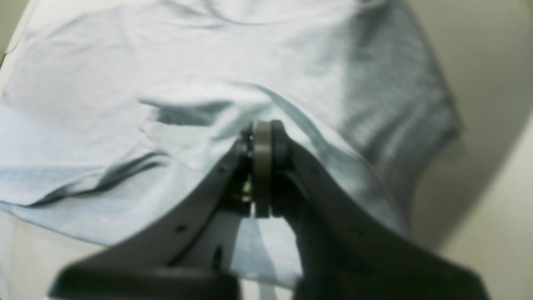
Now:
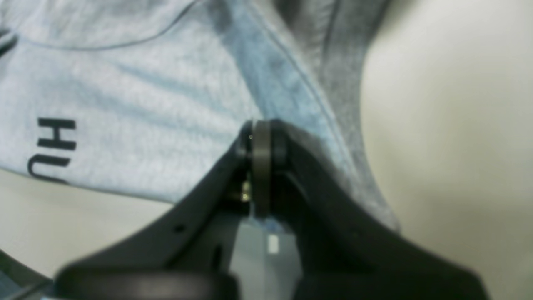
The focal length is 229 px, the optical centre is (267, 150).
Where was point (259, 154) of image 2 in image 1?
moved
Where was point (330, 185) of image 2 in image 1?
on the gripper
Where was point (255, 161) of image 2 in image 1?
moved
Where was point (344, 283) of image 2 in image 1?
on the gripper
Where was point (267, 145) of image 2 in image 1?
moved
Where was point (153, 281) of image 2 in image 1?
on the gripper
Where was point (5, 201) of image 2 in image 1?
out of view
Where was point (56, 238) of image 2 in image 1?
out of view
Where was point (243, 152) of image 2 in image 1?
on the gripper
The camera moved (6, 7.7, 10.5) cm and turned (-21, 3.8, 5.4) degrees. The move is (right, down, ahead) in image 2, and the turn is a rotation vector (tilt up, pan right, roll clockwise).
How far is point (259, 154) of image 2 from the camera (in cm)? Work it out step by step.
Same point in image 1: it moved, so can't triangulate
Depth by eye ≈ 9.1 cm
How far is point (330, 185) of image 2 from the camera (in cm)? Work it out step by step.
Same point in image 1: it moves with the camera, so can't triangulate
Depth by eye ≈ 7.7 cm
